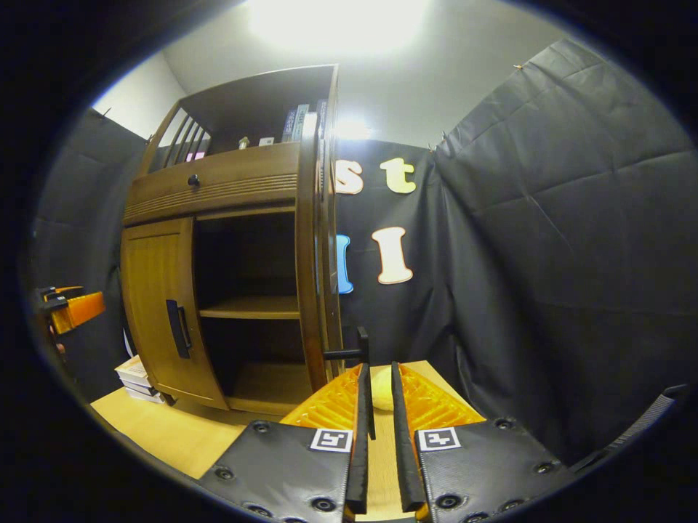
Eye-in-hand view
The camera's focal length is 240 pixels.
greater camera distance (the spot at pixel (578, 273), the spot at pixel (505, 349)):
The spot at pixel (505, 349)
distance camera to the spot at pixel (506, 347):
68.6 centimetres
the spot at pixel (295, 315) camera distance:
44.6 centimetres
